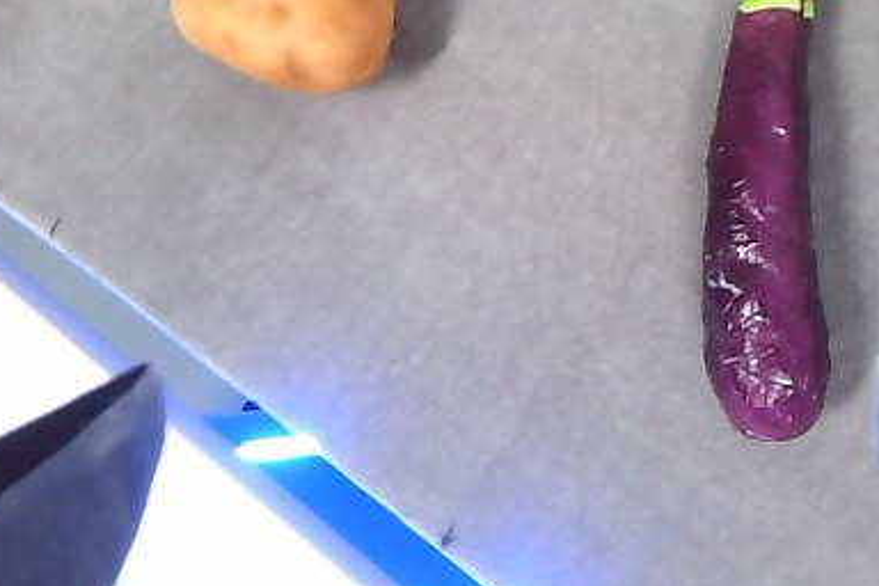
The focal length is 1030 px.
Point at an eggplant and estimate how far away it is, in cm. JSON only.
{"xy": [765, 207], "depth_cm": 34.2}
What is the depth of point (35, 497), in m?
0.085
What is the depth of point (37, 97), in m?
0.461
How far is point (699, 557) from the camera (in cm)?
8.5
